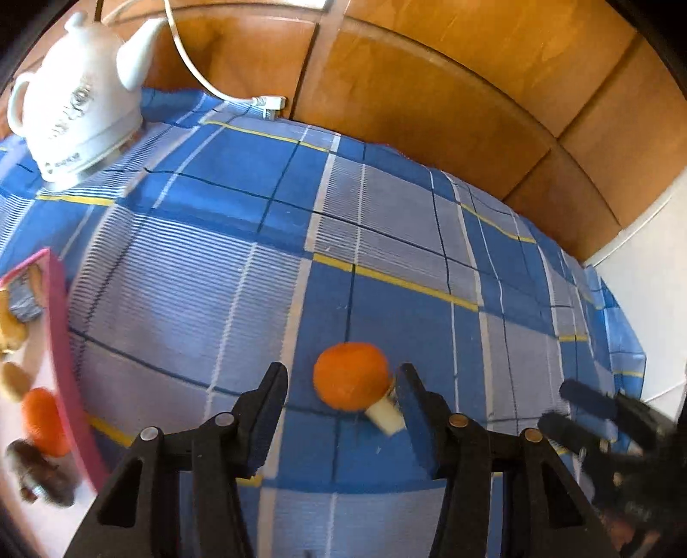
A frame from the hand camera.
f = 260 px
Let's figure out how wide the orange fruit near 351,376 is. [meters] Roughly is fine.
0.04 m

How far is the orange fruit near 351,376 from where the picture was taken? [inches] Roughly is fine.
5 in

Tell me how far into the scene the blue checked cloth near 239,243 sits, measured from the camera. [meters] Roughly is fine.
0.18 m

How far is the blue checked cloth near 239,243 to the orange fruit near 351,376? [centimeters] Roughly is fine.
12 cm

